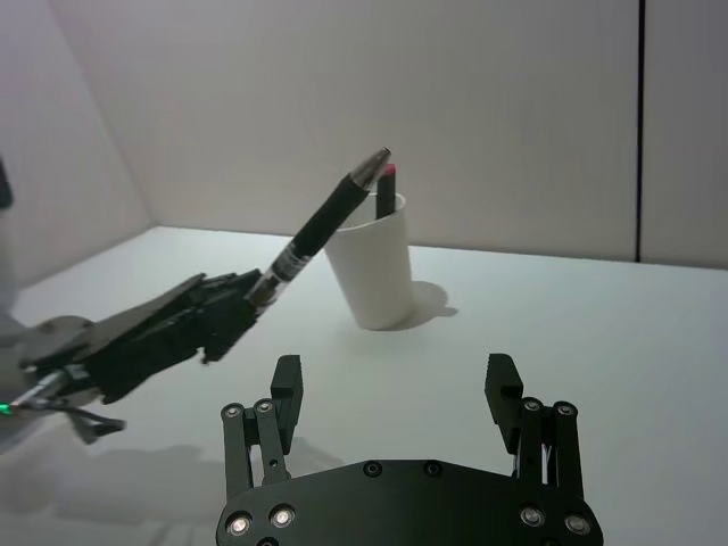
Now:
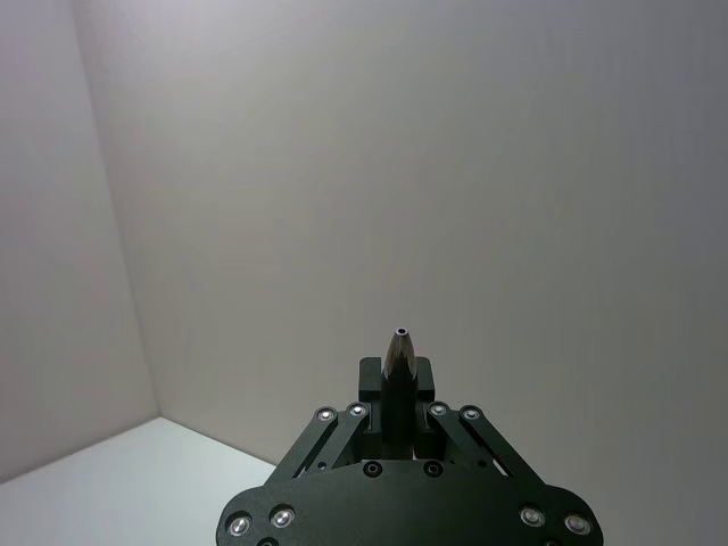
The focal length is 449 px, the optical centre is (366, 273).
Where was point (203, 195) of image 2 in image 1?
out of view
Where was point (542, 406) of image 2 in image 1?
[459, 114]
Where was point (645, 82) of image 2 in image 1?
out of view
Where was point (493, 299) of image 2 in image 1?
[417, 26]
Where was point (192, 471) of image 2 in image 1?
[195, 248]
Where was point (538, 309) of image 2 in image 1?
[452, 27]
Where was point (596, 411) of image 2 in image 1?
[497, 106]
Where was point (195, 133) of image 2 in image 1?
out of view
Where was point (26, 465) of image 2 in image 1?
[52, 268]
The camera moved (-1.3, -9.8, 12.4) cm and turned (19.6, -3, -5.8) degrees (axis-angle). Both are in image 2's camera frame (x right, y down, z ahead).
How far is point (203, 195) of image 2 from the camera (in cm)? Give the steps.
Same point in image 1: out of view, so can't triangulate
Estimated depth ≈ 64.6 cm
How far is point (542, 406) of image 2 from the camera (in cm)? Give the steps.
Same point in image 1: (459, 114)
Lens distortion: small
With the camera's turn undone = (459, 114) rotated by (-19.6, 3, 5.8) degrees = (486, 283)
Parallax in y = 283 - 406 = -123 px
Pixels from centre = 283 - 273 = 10 px
Depth = (focal length · move down - pixels from centre · move ahead) / parallax = (449 · (-9.8) - 10 · 12.4) / (-123) = (-4400.2 - 124) / (-123) = -4524.2 / (-123) = 36.8 cm
